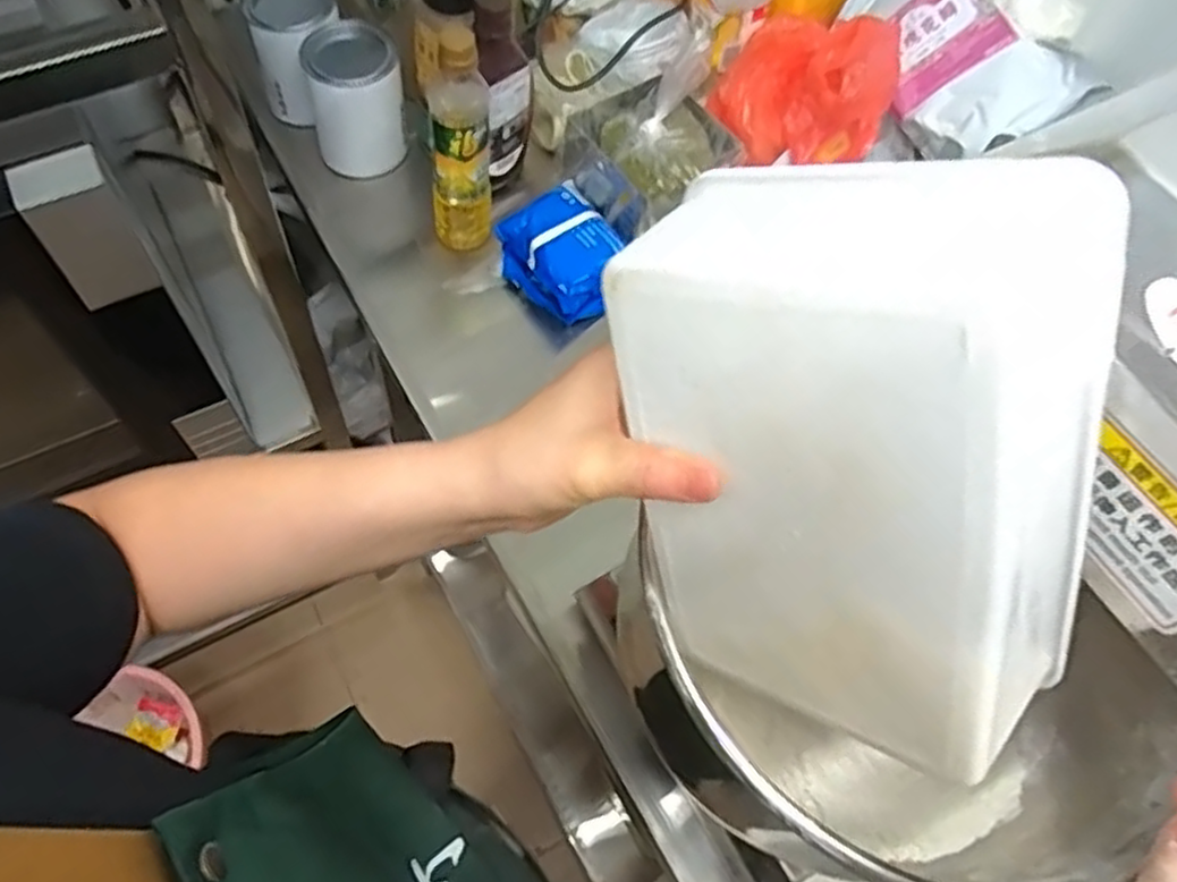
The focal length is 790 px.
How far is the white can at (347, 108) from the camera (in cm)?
87.2
